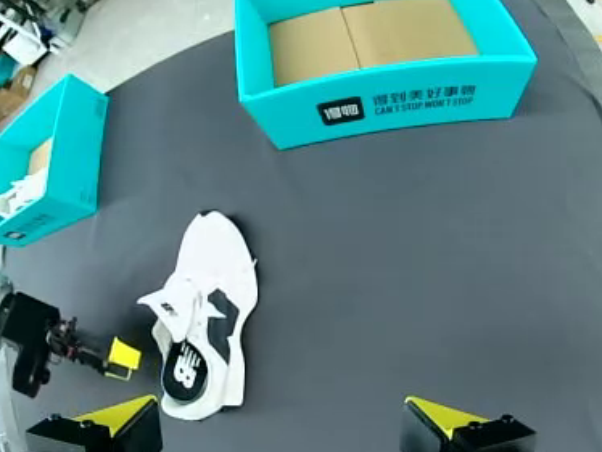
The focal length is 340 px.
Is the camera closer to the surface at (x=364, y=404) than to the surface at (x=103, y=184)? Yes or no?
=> Yes
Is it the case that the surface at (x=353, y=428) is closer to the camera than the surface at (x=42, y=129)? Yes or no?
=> Yes
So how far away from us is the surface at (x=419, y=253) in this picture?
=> Approx. 16.7 inches
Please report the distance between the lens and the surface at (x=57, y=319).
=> Approx. 12.4 inches
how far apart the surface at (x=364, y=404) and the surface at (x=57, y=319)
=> Approx. 16.1 inches
